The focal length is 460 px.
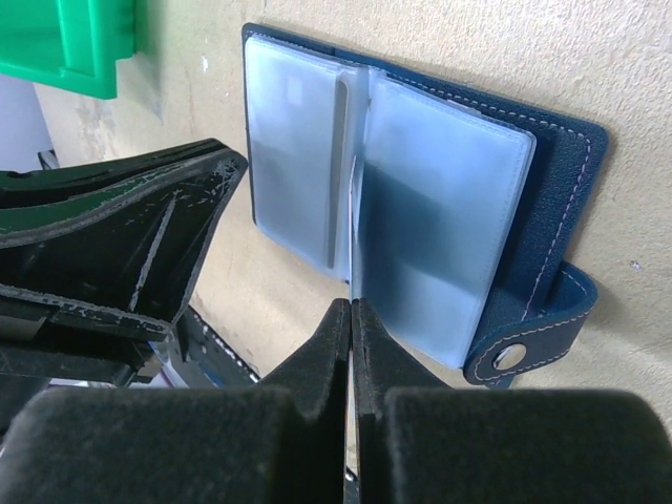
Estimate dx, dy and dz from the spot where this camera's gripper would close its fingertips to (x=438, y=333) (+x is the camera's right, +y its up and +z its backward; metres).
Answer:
(0.033, -0.013, -0.020)

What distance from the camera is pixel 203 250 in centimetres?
20.0

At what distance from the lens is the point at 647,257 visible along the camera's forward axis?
4.62 inches

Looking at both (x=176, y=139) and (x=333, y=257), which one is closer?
(x=333, y=257)

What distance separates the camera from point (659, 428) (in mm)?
32

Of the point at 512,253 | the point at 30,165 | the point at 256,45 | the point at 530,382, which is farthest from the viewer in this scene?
the point at 30,165

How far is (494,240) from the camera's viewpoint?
0.448 ft

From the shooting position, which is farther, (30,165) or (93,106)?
(30,165)

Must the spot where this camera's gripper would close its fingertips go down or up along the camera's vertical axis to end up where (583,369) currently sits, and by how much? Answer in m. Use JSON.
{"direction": "down", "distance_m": 0.020}

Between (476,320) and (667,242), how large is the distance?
0.201 ft

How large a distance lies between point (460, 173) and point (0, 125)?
67.1 cm

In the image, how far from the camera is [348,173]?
0.177m

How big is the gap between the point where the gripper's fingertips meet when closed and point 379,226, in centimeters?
3.7

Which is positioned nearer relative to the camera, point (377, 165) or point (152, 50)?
point (377, 165)

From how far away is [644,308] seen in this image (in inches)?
4.82

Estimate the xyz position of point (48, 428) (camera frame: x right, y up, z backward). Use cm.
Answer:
(-2.1, -1.3, -3.4)

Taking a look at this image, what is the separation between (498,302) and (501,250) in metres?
0.021

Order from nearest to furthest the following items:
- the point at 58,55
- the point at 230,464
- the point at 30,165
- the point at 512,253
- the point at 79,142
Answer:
1. the point at 230,464
2. the point at 512,253
3. the point at 58,55
4. the point at 79,142
5. the point at 30,165

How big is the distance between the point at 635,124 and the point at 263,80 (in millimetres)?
140

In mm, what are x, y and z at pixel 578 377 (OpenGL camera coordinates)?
(80, -42, -146)

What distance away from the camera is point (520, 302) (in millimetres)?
143

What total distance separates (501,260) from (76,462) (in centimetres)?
13.1

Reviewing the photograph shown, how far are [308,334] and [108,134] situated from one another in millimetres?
275

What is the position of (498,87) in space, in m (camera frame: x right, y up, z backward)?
(0.048, 0.048, -0.132)

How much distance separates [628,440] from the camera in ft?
0.102

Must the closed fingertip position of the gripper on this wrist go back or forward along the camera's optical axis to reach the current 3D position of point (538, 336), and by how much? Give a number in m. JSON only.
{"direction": "back", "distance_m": 0.032}

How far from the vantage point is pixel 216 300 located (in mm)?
367
